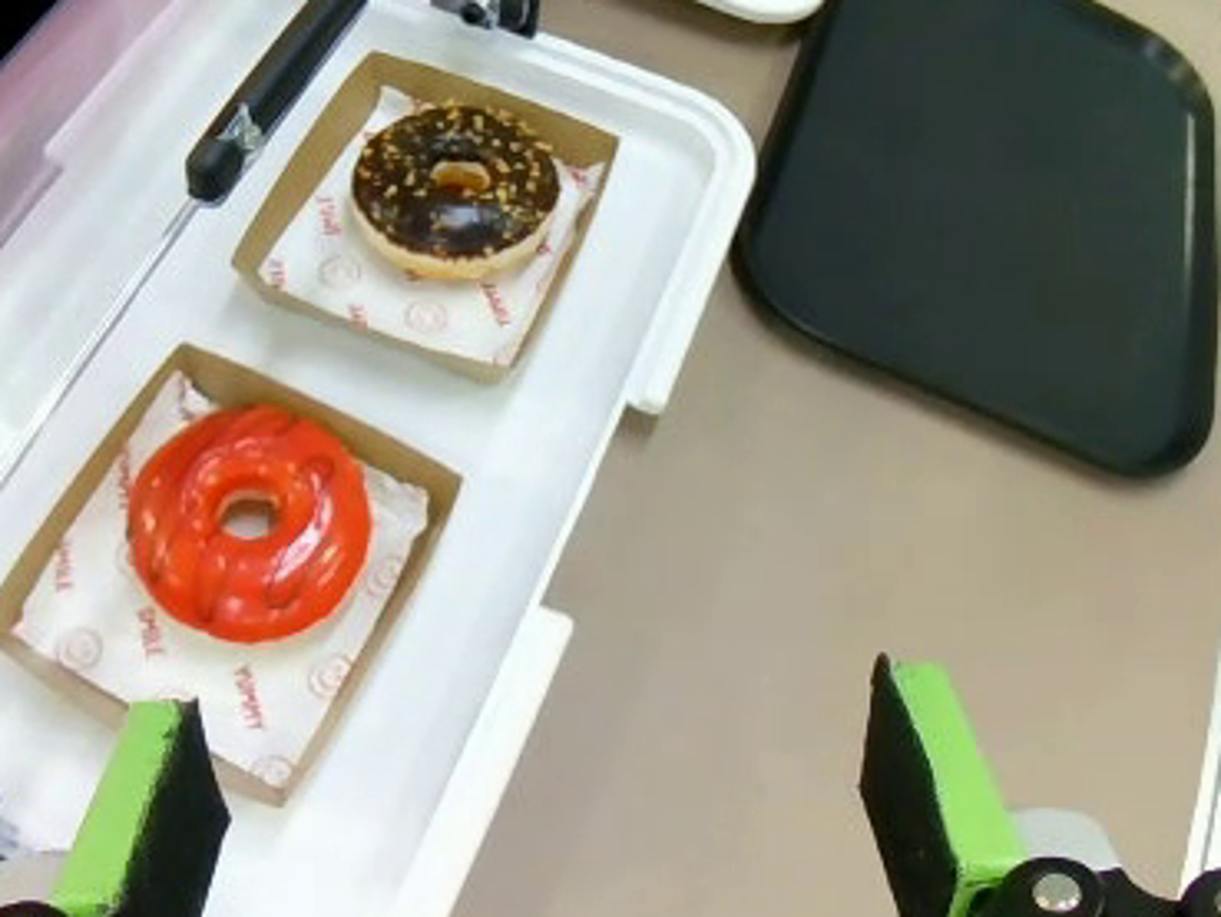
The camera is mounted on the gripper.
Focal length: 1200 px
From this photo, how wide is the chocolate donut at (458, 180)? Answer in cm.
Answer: 9.2 cm
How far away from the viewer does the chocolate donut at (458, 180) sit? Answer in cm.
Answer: 53.4 cm
